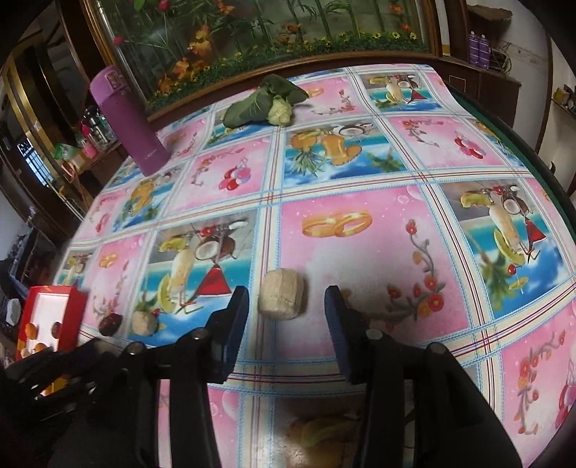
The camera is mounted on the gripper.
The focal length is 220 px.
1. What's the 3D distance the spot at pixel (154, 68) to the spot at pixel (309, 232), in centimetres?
147.6 centimetres.
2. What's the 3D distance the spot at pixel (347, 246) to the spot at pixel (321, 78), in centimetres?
35.8 centimetres.
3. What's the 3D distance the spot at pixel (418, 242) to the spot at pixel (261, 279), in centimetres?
11.8 centimetres.
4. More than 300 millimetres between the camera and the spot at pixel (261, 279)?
No.
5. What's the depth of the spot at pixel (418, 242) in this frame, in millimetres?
139 millimetres.
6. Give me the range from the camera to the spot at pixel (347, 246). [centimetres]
15.4 centimetres.
